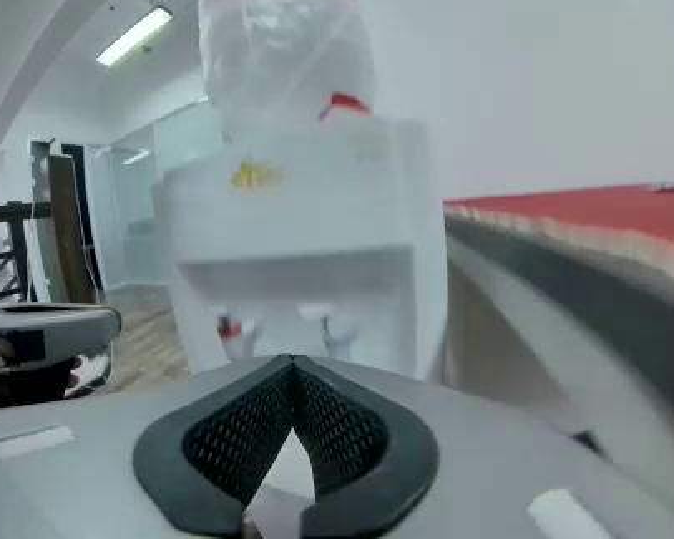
range the taps located at <236, 335> to the spot at <231, 19> = 369 mm
farther target (the taps located at <236, 335>, the spot at <98, 276>) = The spot at <98, 276>
the spot at <450, 145> distance from lens = 462 mm
nearer to lens (the spot at <231, 19> / the spot at <407, 65>) = The spot at <231, 19>
the spot at <211, 7> depth from viewpoint = 192 mm
